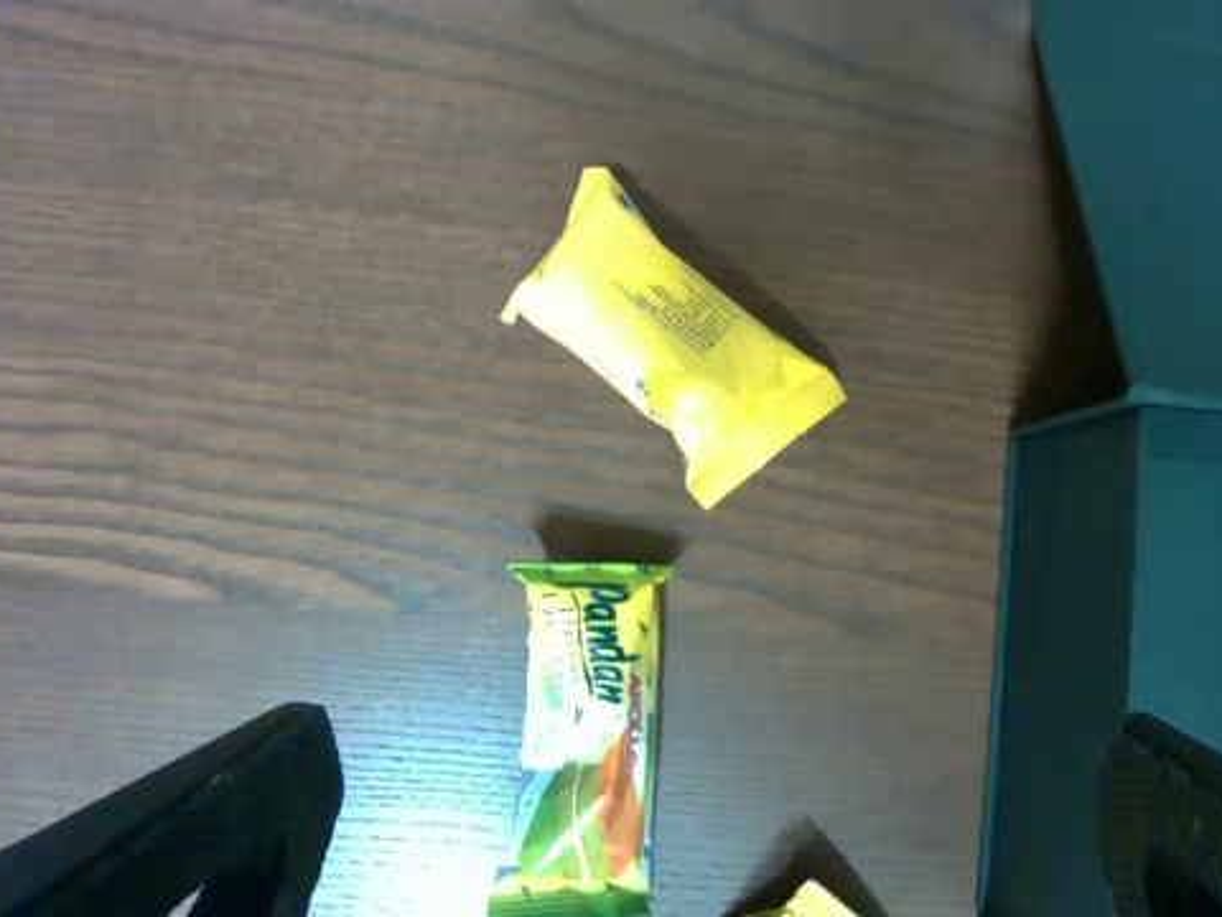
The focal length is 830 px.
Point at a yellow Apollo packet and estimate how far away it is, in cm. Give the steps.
Location: (719, 380)
Endpoints: (557, 245), (778, 449)
Apparent size = √((778 - 557)² + (449 - 245)²) = 301 px
Physical size ≈ 10.2 cm
Depth = focal length × physical size / apparent size = 830 × 10.2 / 301 = 28.1 cm
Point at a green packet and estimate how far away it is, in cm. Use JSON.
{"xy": [579, 867], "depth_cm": 27.0}
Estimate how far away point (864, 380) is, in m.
0.313
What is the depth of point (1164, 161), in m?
0.291
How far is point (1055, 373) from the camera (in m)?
0.320
